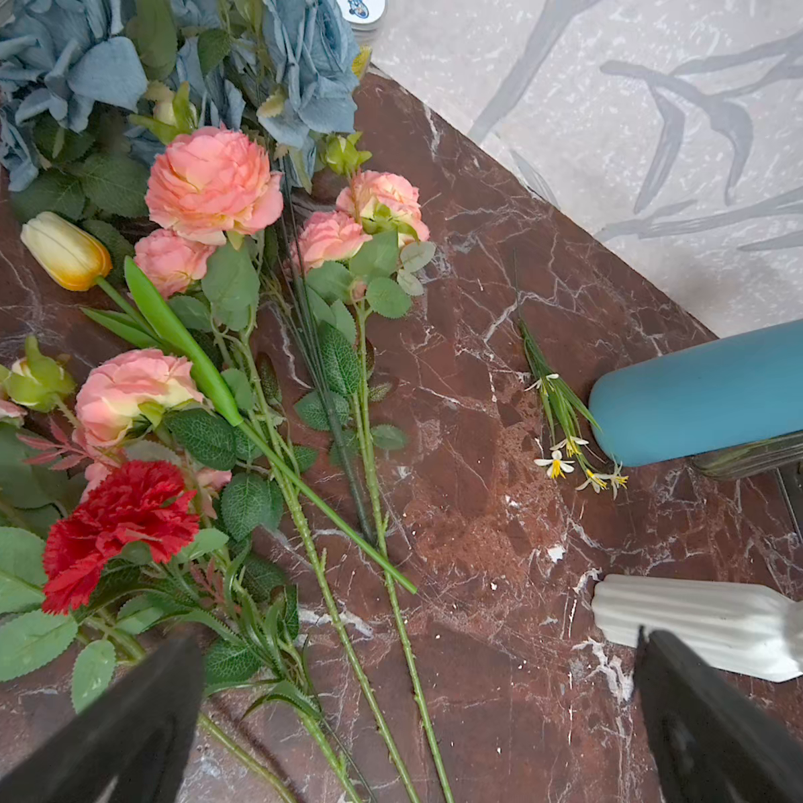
Q1. Comparing closeness to the camera, which of these claims is a mistake: the red bloom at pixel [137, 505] is nearer or the blue vase is nearer?
a) the red bloom is nearer
b) the blue vase is nearer
A1. b

Q2. If someone said the blue vase is to the right of the red bloom in this photo, would they be wrong?
a) yes
b) no
A2. b

Q3. In standard image pixel coordinates, would the check x(the blue vase) < x(the red bloom) pass?
a) yes
b) no
A3. b

Q4. Dragging both straight at the camera, does the red bloom reach it before the blue vase?
a) yes
b) no
A4. a

